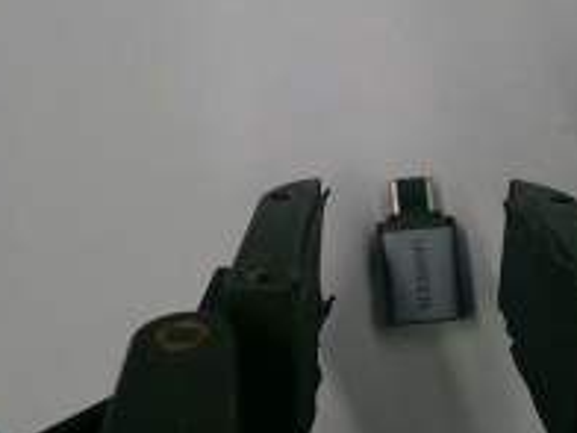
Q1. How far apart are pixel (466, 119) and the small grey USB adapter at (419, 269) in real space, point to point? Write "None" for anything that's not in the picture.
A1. 3.3 cm.

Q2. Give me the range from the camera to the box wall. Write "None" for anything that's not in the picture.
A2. None

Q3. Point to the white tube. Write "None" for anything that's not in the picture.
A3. None

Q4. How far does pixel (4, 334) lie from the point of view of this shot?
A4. 12.6 cm.

